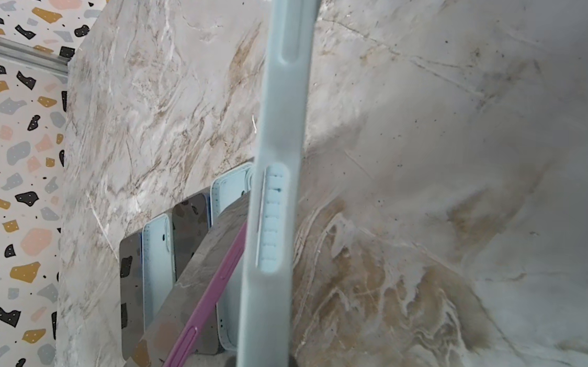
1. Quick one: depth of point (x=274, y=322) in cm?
7.3 cm
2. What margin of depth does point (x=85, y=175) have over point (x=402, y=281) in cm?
41.7 cm
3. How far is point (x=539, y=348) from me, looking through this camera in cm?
18.0 cm
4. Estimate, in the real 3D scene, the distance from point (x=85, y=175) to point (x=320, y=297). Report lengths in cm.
57.6 cm
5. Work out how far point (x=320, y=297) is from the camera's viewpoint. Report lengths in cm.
26.2 cm
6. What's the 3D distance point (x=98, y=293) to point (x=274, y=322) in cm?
57.3 cm
